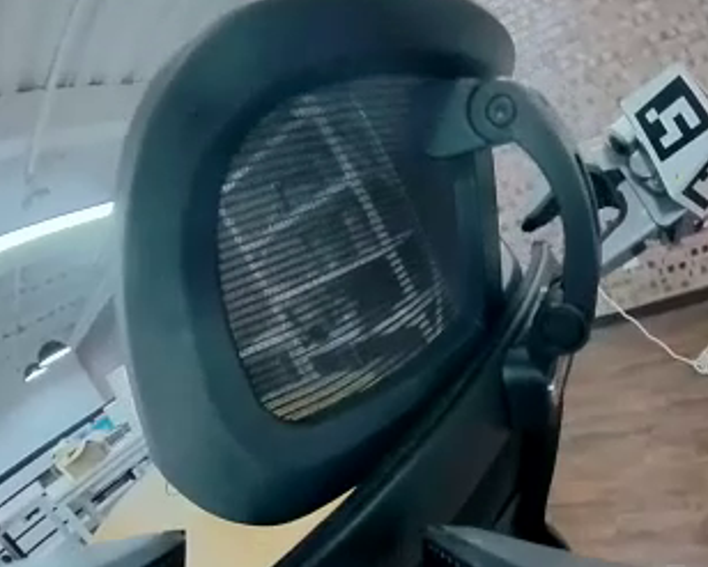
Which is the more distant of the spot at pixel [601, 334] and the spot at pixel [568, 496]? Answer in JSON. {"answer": "spot at pixel [601, 334]"}
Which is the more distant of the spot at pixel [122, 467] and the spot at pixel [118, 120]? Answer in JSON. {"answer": "spot at pixel [118, 120]"}
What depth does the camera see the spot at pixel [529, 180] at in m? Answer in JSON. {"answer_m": 2.05}
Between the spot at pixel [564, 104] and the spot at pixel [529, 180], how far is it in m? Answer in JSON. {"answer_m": 0.48}
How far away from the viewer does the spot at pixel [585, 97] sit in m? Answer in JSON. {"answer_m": 1.77}
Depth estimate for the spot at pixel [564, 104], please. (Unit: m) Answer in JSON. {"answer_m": 1.84}
